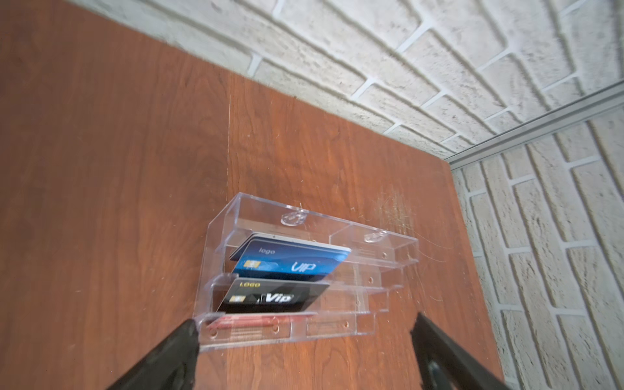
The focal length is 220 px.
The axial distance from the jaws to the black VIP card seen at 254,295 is 6.3 cm.
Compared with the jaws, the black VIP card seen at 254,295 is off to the left.
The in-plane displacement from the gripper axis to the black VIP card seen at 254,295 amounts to 4.2 cm to the left and 5.5 cm down.
